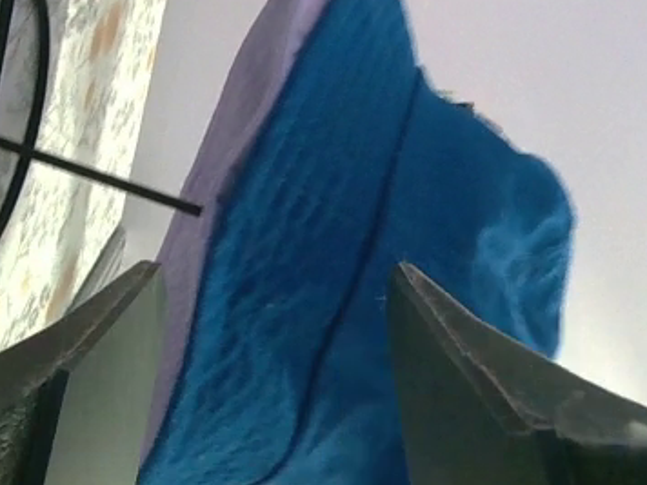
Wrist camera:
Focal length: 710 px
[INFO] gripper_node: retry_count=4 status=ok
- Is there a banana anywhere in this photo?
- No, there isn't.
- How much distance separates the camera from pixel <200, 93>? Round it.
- 0.79 m
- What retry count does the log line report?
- The log line reports a retry count of 4.
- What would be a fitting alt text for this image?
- A gripper's two dark fingers reach toward blue fabric on a pale surface.
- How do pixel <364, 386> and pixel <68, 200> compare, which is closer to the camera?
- pixel <364, 386>
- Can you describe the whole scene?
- Two dark gripper fingers come in from the lower corners, with blue fabric between and beyond them. A dull purple strip runs along the left edge of the fabric, and the surface around it is pale. At the upper left there is a mottled, light-coloured area with dark cable-like or rod-like shapes crossing it.
